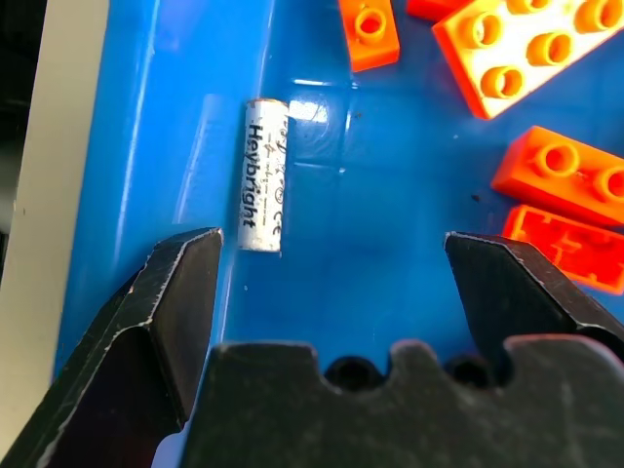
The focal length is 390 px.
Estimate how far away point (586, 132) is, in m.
0.127
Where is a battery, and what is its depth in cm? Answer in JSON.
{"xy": [264, 175], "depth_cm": 12.7}
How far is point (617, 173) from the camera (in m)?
0.106
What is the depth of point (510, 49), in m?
0.111
